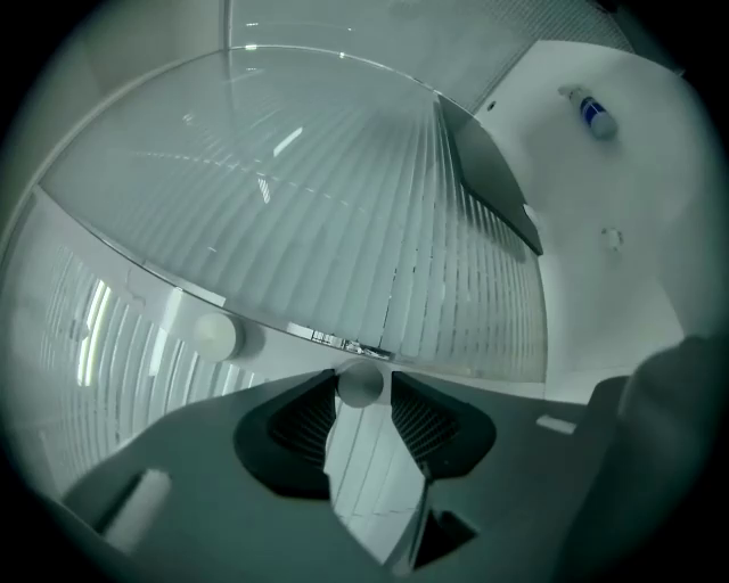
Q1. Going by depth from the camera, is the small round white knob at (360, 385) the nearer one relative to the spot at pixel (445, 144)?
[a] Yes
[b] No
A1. [a]

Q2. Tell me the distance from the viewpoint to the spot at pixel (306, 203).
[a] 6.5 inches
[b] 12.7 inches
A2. [a]

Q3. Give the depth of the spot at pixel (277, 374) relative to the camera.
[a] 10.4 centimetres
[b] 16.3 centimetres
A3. [a]

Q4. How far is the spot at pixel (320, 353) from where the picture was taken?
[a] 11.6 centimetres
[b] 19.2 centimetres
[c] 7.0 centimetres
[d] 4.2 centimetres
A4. [a]

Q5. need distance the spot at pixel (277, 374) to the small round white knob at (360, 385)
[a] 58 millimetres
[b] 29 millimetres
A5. [a]

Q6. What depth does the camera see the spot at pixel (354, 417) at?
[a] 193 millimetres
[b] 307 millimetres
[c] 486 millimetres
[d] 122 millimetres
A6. [d]

